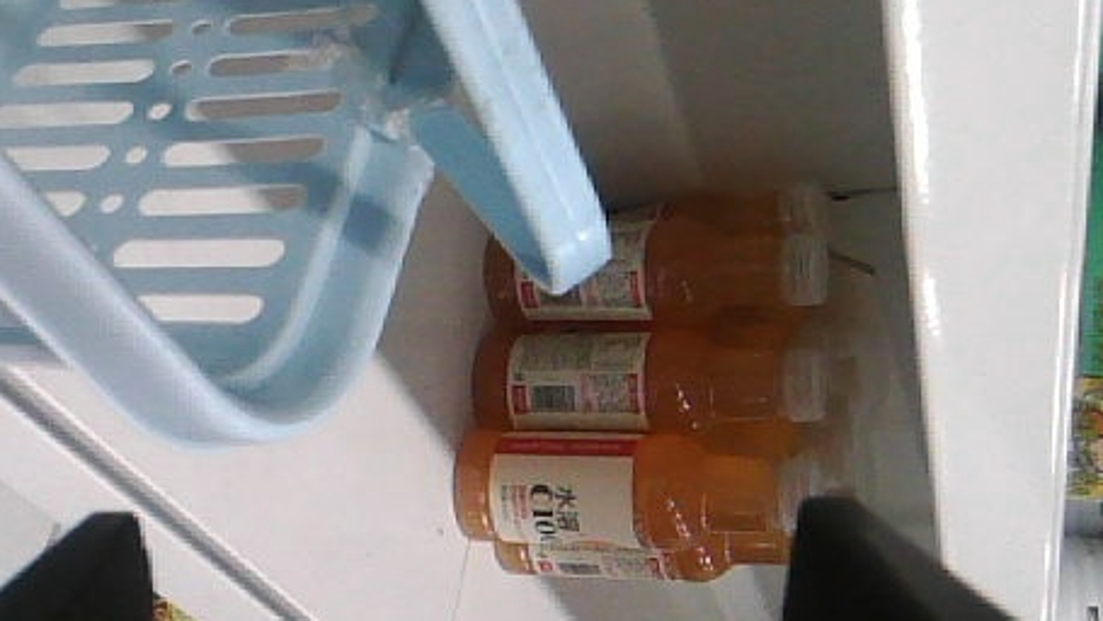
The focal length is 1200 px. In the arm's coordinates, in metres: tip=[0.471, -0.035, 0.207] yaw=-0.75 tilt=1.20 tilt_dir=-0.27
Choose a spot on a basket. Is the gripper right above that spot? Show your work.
Basket: at (90, 120)
Going straight down, the gripper lands: left of the picture
Offset right in the picture ≈ 0.150 m
Offset up in the picture ≈ 0.089 m
Picture right, in the arm's axes = (cos(yaw), sin(yaw)) = (cos(-0.75), sin(-0.75)) = (0.732, -0.682)
Picture up, in the arm's axes = (-sin(yaw), cos(yaw)) = (0.682, 0.732)
Move = offset right · picture right + offset up · picture up = 0.150 · (0.732, -0.682) + 0.089 · (0.682, 0.732) = (0.170, -0.037) m
Target = tip + move = (0.471, -0.035) + (0.170, -0.037) = (0.641, -0.072) m
Distance to move = √(0.170² + (-0.037)²) = 0.174 m
Lined up (within 0.02 m)? 0.174 ≥ 0.02, so no
